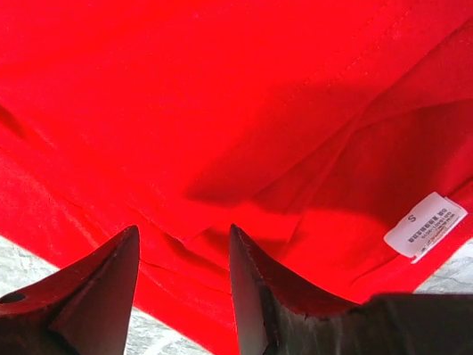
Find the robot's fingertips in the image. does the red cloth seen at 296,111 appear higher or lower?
higher

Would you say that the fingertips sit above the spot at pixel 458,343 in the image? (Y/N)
Y

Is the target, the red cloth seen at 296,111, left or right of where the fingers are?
right

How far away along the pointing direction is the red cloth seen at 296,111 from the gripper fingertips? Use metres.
0.024

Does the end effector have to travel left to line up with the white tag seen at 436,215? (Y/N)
N

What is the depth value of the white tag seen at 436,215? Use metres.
0.129

